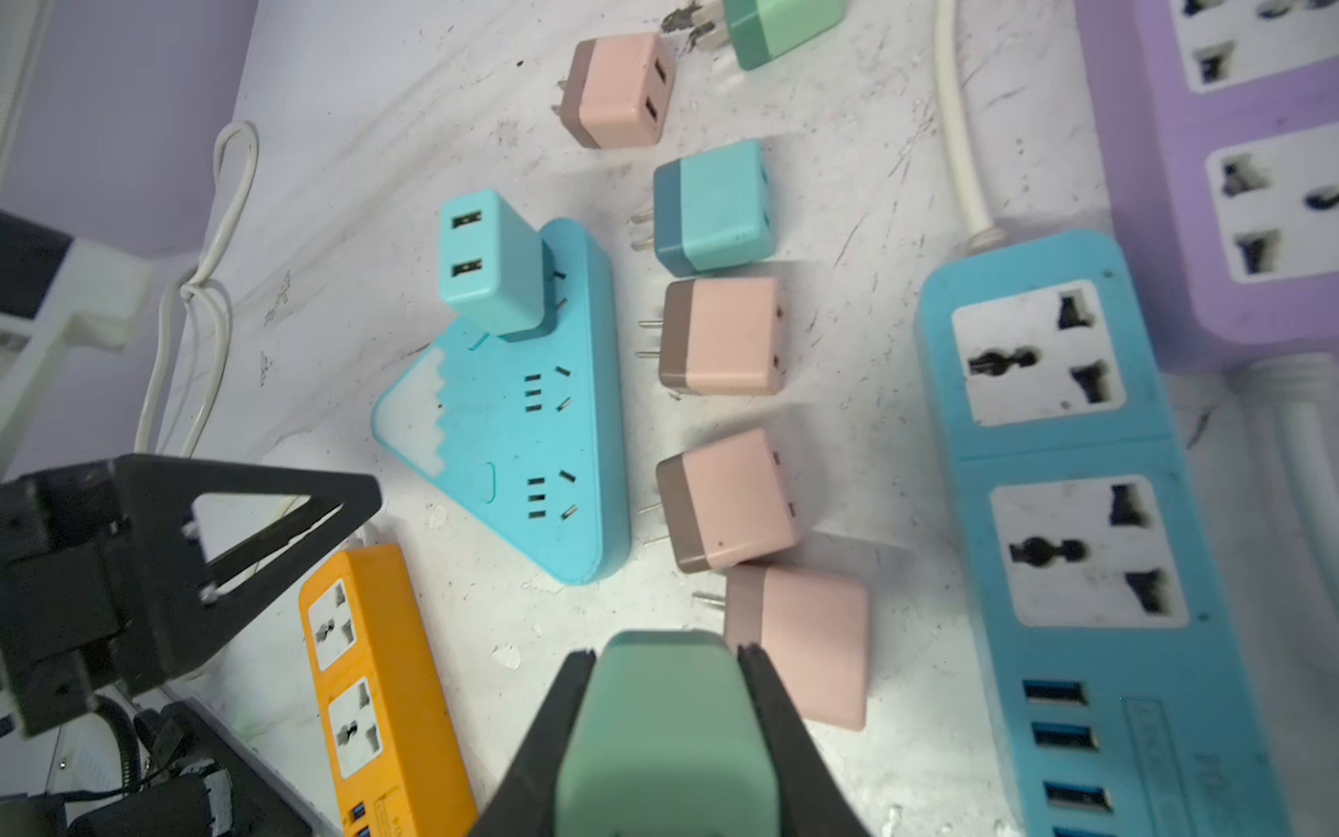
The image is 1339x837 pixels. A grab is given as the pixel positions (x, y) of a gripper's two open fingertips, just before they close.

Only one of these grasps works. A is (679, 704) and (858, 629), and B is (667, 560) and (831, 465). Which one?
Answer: B

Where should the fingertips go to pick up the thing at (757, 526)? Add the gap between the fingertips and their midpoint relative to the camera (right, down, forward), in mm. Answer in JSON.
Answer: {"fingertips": [[702, 608], [840, 519]], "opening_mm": 63, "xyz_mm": [40, 57, 178]}

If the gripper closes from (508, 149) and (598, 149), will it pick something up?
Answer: No

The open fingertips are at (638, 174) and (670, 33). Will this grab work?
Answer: Yes

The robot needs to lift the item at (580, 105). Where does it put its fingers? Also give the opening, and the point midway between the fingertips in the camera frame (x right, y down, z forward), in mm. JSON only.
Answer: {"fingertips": [[603, 188], [660, 26]], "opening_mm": 81, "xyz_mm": [-15, -141, 239]}

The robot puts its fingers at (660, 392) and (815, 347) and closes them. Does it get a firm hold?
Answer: Yes

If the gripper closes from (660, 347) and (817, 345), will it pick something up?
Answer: Yes

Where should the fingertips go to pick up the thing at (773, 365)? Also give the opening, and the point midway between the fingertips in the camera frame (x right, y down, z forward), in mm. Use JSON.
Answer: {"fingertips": [[645, 356], [834, 326]], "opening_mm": 82, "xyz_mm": [29, -24, 197]}

